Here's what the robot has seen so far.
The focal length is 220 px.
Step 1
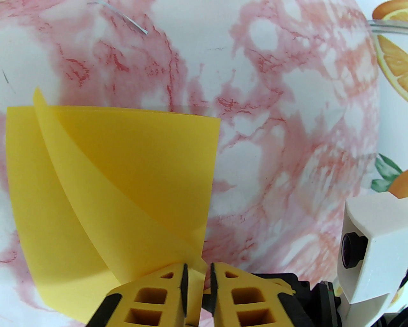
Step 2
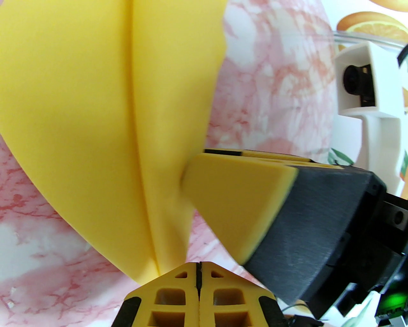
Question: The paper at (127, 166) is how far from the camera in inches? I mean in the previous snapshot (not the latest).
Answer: The camera's distance to the paper at (127, 166) comes out to 3.4 inches.

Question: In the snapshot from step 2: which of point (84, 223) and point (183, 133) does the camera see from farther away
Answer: Of point (84, 223) and point (183, 133), the camera is farther from point (183, 133).

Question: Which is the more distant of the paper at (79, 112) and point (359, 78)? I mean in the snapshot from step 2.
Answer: Of the two, the paper at (79, 112) and point (359, 78), the farther is point (359, 78).

